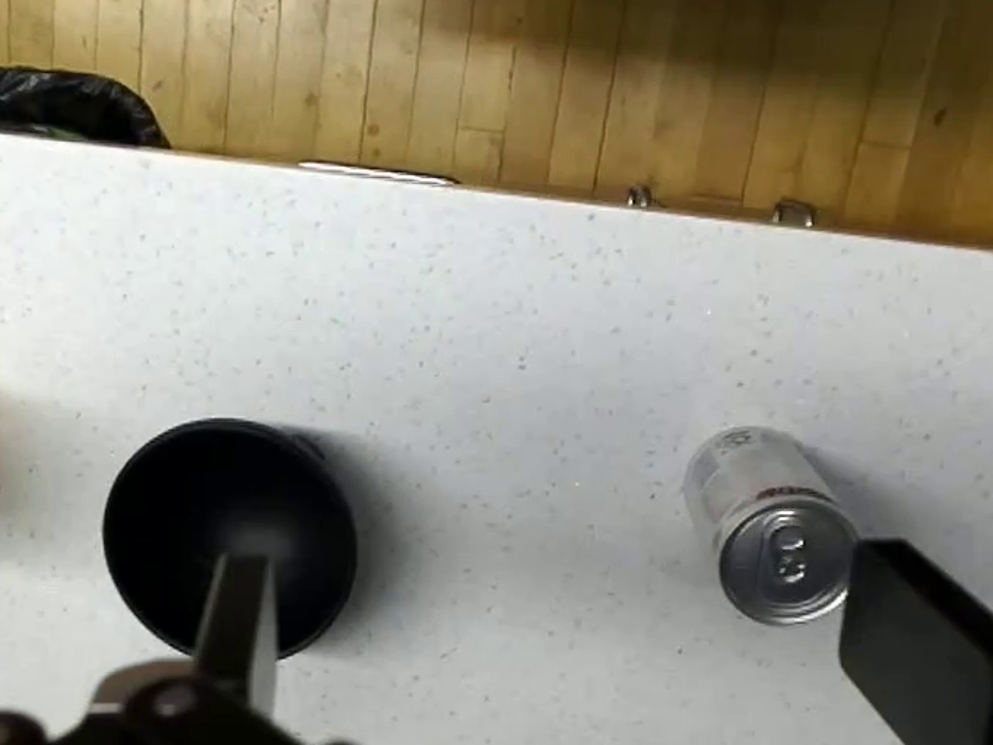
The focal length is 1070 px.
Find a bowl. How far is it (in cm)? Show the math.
Pixel: (205, 516)
Edges: (102, 529), (358, 544)
Size in the image = √((358 − 102)² + (544 − 529)²) = 256 px
Real size ≈ 12.1 cm
Distance = focal length × real size / size in the image = 1070 × 12.1 / 256 = 50.6 cm
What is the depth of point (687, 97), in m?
1.262
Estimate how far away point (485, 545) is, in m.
0.544
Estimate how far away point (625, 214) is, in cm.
48.6
